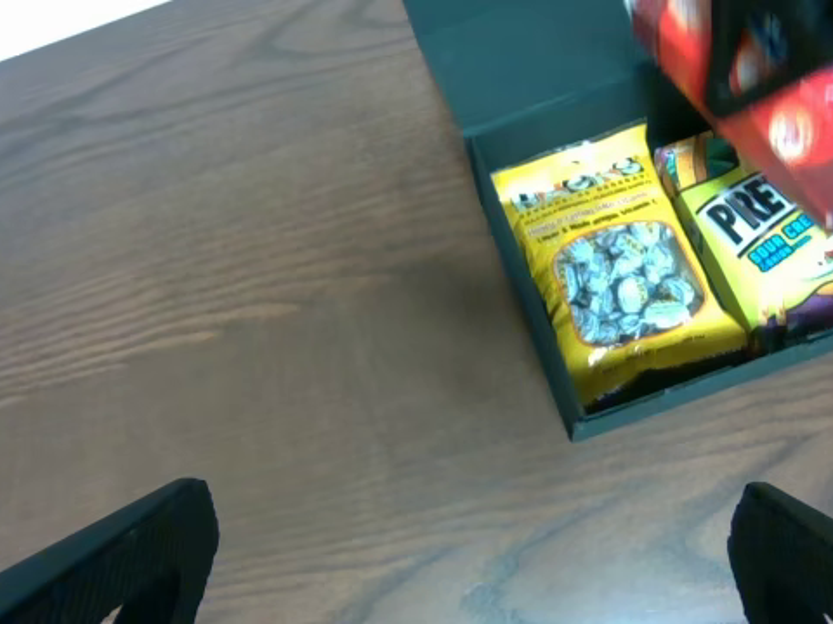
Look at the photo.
The lateral shift required before the jaws line up with the yellow pack at pixel [639, 318] is 10.2 centimeters right.
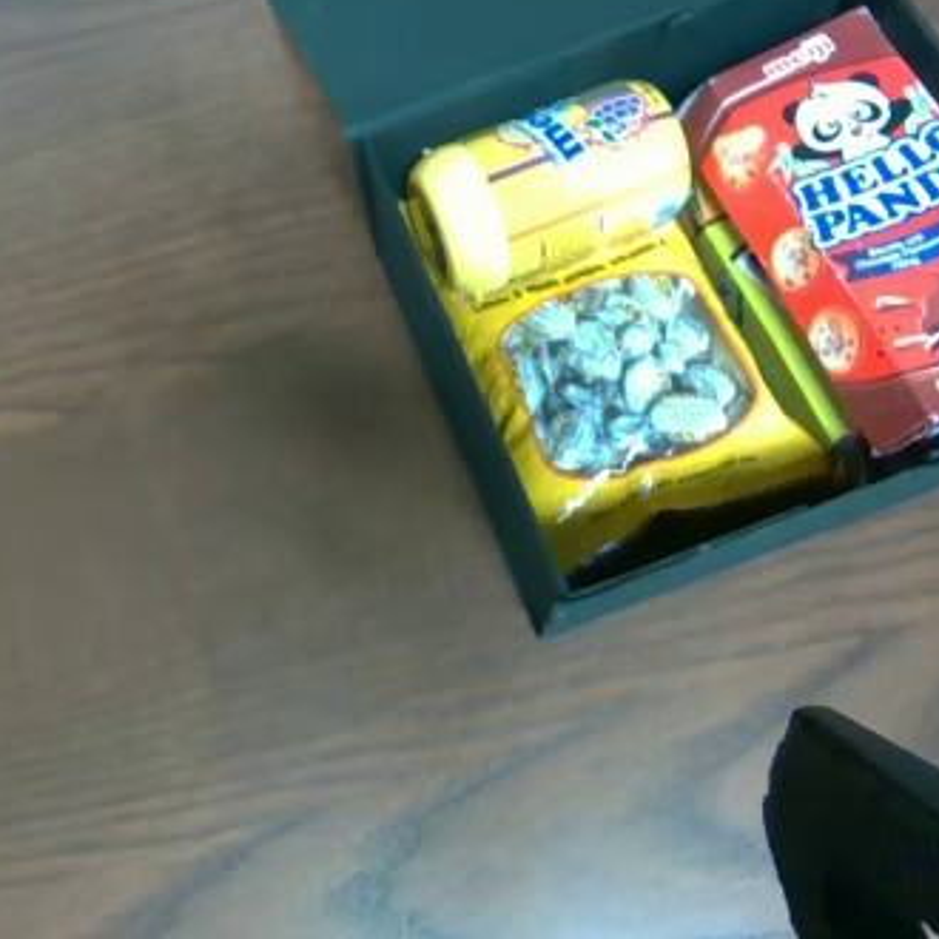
The lateral shift required before the jaws line up with the yellow packet at pixel [650, 431] is 11.1 centimeters right.
